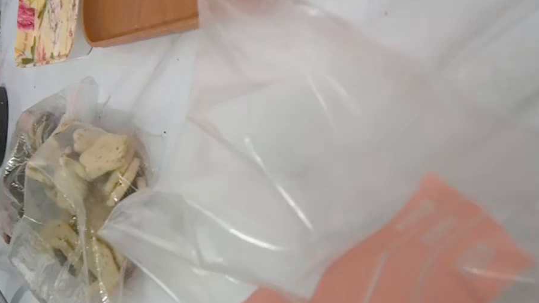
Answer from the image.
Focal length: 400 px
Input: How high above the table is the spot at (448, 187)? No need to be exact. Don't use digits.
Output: zero inches
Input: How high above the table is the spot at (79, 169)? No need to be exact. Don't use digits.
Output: one inch
